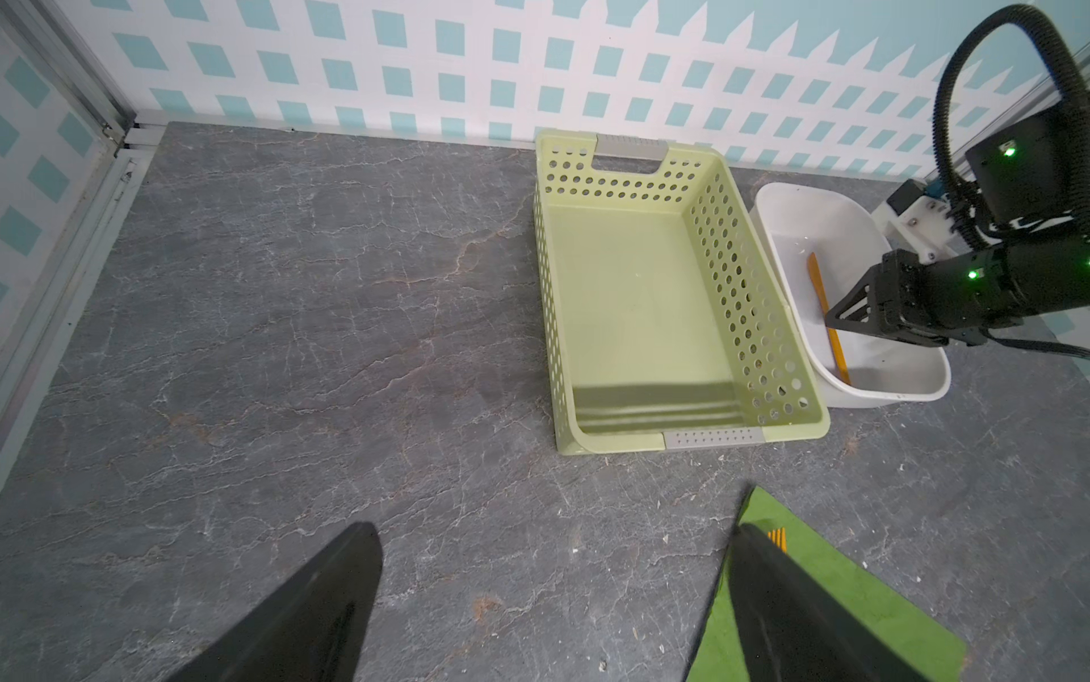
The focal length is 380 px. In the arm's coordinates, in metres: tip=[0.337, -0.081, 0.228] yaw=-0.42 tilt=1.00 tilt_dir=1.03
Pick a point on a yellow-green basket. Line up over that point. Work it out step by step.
Yellow-green basket: pixel (637, 307)
Going straight down, the gripper lands at: (491, 560)
Error right in the picture ≈ 0.139 m
Error up in the picture ≈ 0.216 m
Picture right, in the arm's axes = (cos(yaw), sin(yaw)) = (cos(-0.42), sin(-0.42)) = (0.913, -0.408)
Picture up, in the arm's axes = (-sin(yaw), cos(yaw)) = (0.408, 0.913)
Move = error right × picture right + error up × picture up = 0.139 × (0.913, -0.408) + 0.216 × (0.408, 0.913) = (0.215, 0.140) m
Goal = tip + move = (0.337, -0.081) + (0.215, 0.140) = (0.552, 0.059) m
Length of the move = √(0.215² + 0.140²) = 0.257 m
Lined up already (within 0.02 m)? 0.257 ≥ 0.02, so no
